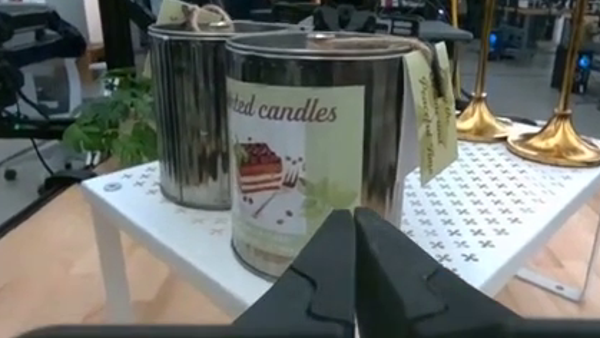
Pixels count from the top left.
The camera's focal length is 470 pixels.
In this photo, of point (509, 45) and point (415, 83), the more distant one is point (509, 45).
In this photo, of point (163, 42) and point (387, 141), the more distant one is point (163, 42).
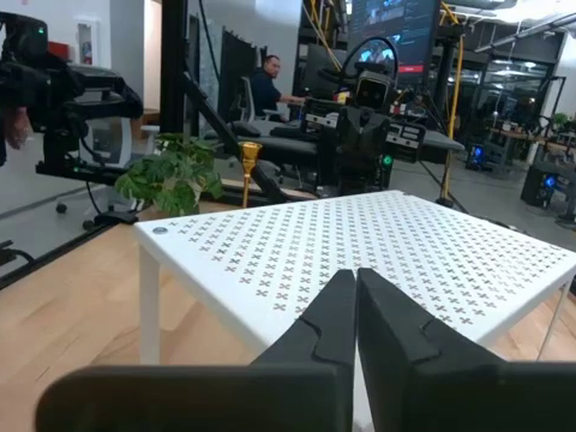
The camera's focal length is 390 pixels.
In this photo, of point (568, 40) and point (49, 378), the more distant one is point (568, 40).
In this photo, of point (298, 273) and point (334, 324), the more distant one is point (298, 273).
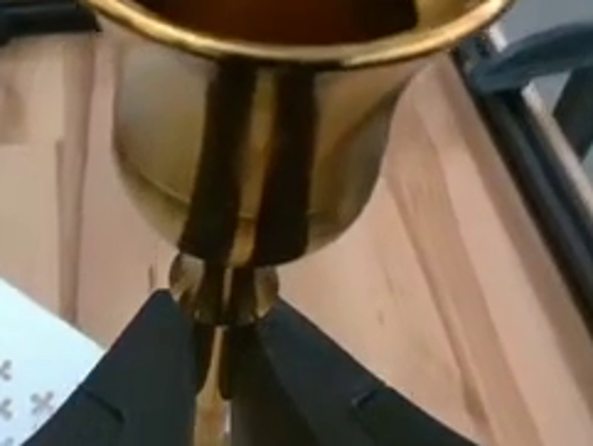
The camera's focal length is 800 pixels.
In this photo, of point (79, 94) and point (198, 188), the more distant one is point (79, 94).
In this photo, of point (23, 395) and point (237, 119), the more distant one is point (23, 395).
